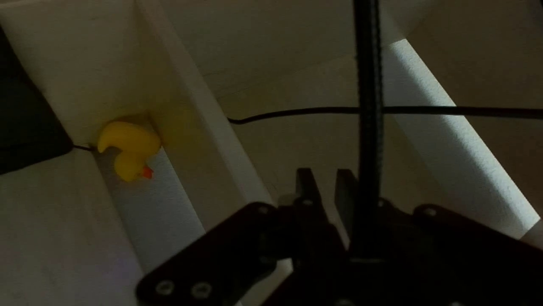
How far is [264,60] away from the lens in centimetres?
45.1

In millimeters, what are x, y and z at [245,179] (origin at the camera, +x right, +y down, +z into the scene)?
(-19, 18, 224)

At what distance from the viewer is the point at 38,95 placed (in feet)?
0.908

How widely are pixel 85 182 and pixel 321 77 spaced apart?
16.05 inches

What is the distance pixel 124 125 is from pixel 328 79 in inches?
13.95

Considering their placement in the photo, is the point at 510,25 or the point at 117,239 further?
the point at 510,25

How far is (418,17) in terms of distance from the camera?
59.2cm

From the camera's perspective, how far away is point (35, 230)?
1.168 feet

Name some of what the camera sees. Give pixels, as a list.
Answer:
- stalk (369, 85)

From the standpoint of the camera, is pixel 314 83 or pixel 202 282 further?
pixel 314 83

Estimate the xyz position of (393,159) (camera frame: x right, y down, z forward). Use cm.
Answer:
(22.5, 1.0, 57.7)

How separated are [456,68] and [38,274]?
28.74 inches

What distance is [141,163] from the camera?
1.292 feet

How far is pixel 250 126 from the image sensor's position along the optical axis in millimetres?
508

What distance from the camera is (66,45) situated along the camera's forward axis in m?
0.257

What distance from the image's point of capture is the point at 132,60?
310 mm

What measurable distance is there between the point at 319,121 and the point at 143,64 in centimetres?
31.5

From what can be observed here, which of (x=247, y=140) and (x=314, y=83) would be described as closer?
(x=247, y=140)
